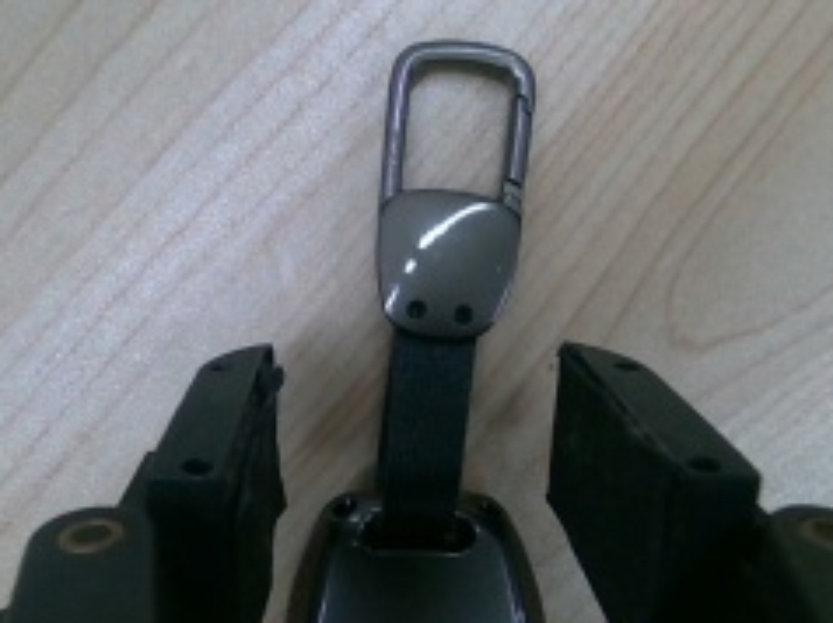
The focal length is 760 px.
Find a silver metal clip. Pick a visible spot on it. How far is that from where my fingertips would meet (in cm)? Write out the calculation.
Where the fingertips would meet: pixel (404, 414), depth ≈ 11.4 cm
Silver metal clip: pixel (449, 232), depth ≈ 10.8 cm
Ahead = object depth - fingertip depth = 10.8 - 11.4 = -0.6 cm
Right of the fingertips ≈ 0.6 cm
Down from the fingertips ≈ -2.6 cm
Distance = sqrt(ahead^2 + right^2 + down^2) = sqrt((-0.6)^2 + 0.6^2 + (-2.6)^2) = 2.7 cm
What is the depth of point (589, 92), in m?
0.114
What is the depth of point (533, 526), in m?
0.124
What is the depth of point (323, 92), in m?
0.115
